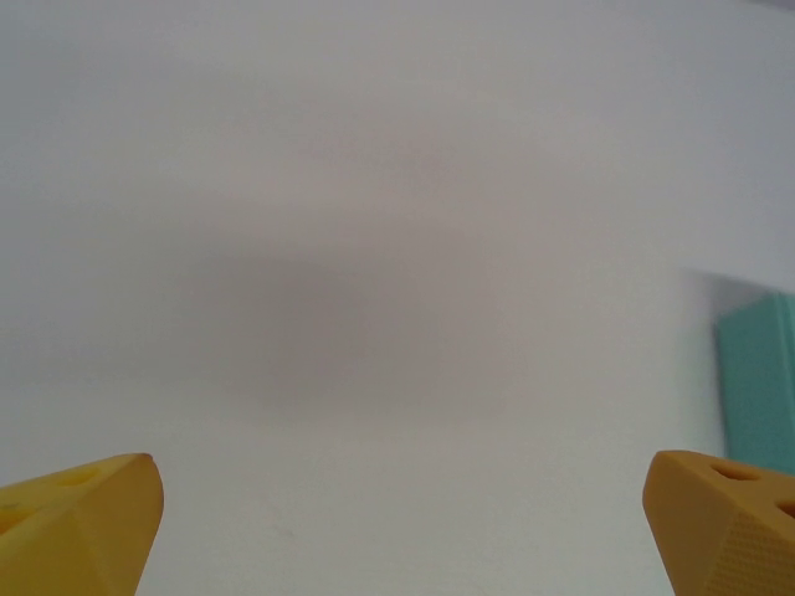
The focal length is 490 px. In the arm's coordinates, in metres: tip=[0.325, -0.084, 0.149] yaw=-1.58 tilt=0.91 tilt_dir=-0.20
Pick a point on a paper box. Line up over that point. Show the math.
Paper box: pixel (762, 379)
Spot straight below the gripper: (330, 502)
Gap right in the image: about 0.216 m
Gap up in the image: about 0.059 m
Image right, in the arm's axes = (cos(yaw), sin(yaw)) = (cos(-1.58), sin(-1.58)) = (-0.009, -1.000)
Image up, in the arm's axes = (-sin(yaw), cos(yaw)) = (1.000, -0.009)
Move = gap right * image right + gap up * image up = 0.216 * (-0.009, -1.000) + 0.059 * (1.000, -0.009) = (0.057, -0.217) m
Target = tip + move = (0.325, -0.084) + (0.057, -0.217) = (0.382, -0.301) m
Distance to move = sqrt(0.057^2 + (-0.217)^2) = 0.224 m
Lined up before moving (within 0.02 m)? 0.224 >= 0.02, so no
